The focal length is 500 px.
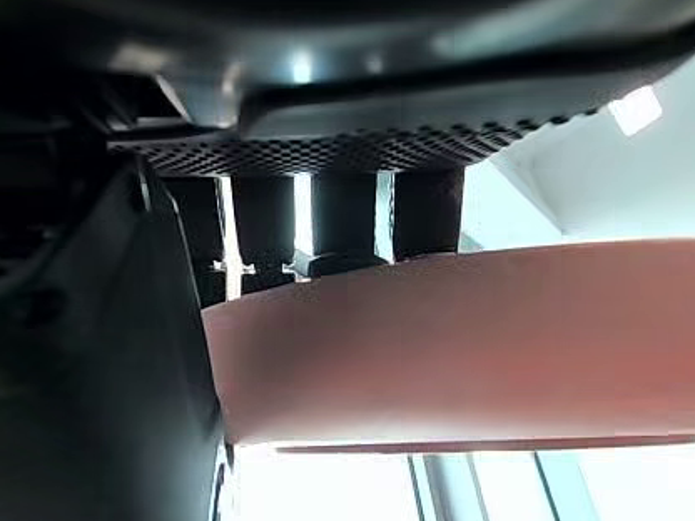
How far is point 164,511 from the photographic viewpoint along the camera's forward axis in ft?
0.19

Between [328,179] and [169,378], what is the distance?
57 millimetres

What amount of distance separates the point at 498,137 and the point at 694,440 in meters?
0.07

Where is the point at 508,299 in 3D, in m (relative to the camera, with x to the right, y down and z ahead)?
(0.025, 0.006, 0.082)

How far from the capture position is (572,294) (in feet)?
0.26

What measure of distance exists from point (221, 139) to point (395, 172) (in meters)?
0.05

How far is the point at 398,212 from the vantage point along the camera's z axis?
112mm

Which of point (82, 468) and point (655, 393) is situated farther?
point (655, 393)

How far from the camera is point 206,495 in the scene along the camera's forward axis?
0.07 meters

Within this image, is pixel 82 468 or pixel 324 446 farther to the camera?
pixel 324 446

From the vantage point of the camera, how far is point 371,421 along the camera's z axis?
8.4cm

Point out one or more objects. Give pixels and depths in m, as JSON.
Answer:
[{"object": "pink plate", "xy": [512, 351], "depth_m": 0.079}]

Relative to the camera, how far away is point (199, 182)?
99 millimetres

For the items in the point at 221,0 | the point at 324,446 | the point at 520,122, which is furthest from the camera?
the point at 324,446

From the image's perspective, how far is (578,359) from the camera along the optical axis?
7.9cm

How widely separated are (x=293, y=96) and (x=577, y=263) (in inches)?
2.05

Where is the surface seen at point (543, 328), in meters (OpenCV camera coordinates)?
(0.030, 0.011, 0.079)

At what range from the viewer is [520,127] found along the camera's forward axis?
7.3 centimetres
